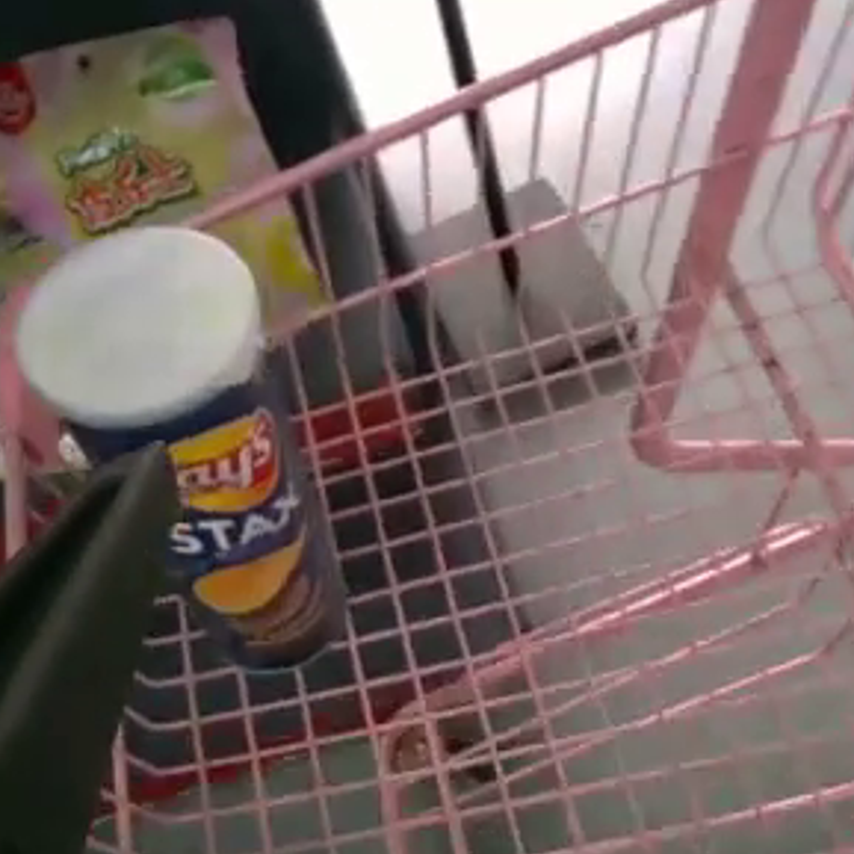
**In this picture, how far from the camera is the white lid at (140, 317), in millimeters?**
approx. 276 millimeters

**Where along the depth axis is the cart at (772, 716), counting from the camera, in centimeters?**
approx. 94.1 centimeters

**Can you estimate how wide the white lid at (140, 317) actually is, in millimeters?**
approx. 67 millimeters

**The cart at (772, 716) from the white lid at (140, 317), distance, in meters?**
approx. 0.807 meters

